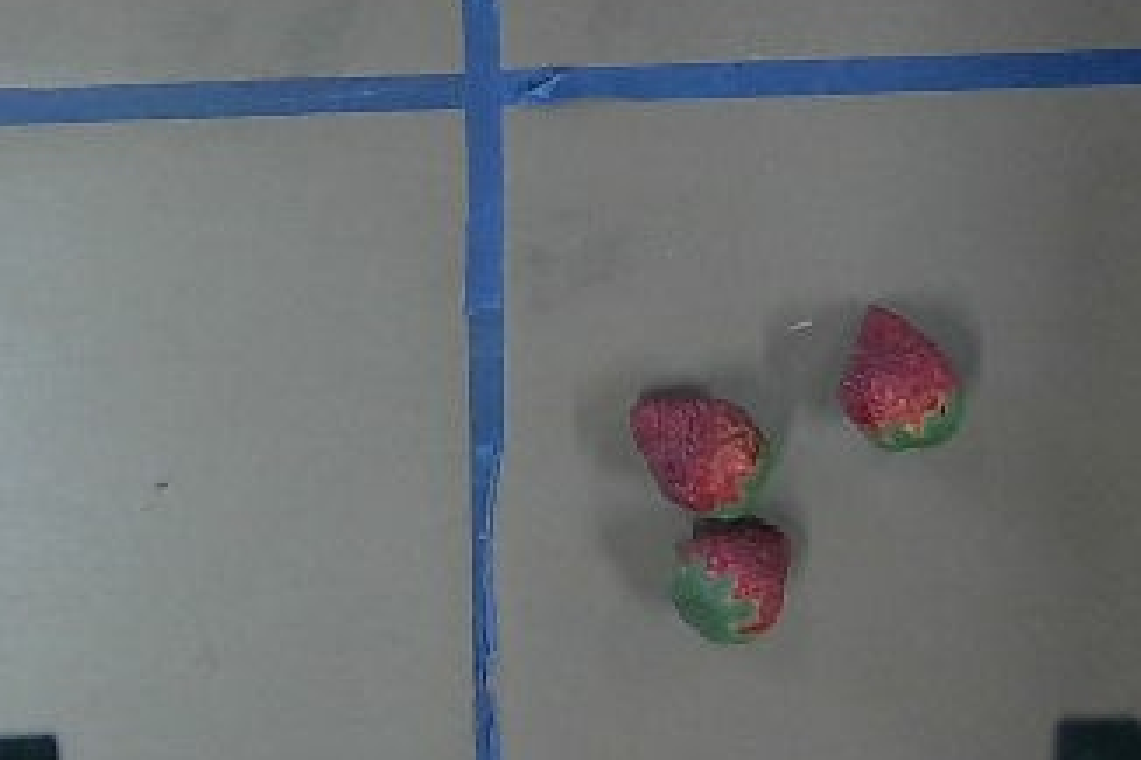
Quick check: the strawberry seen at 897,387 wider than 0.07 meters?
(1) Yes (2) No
2

